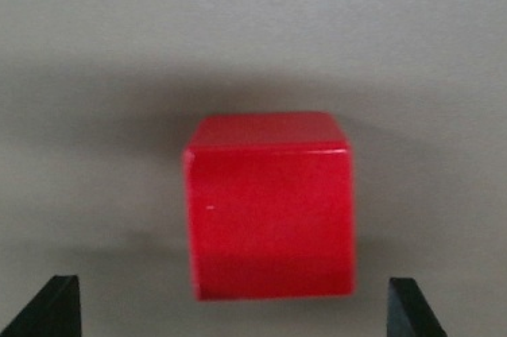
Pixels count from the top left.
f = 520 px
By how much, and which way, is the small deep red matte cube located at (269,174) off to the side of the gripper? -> right: 1.1 centimetres
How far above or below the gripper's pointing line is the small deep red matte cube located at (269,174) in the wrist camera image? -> up: 4.2 centimetres
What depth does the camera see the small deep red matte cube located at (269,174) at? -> about 14.2 centimetres
